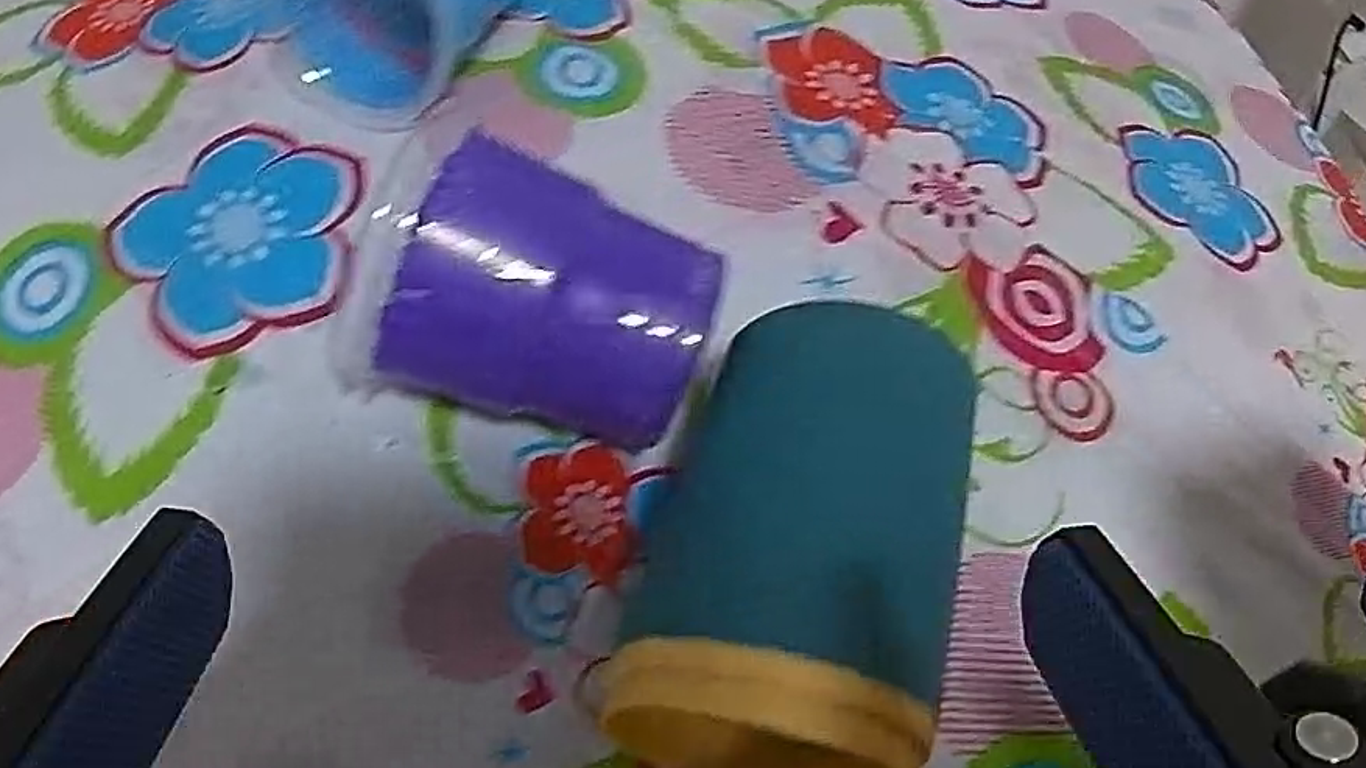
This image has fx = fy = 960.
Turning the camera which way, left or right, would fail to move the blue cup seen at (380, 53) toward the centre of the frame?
Right
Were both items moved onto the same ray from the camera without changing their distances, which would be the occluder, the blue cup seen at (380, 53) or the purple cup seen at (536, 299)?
The purple cup
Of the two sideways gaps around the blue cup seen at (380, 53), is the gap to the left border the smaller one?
Yes
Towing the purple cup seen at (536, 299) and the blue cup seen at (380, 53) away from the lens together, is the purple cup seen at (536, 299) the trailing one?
Yes
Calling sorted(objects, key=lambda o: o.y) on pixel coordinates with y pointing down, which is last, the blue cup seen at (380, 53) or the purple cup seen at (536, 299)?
The purple cup
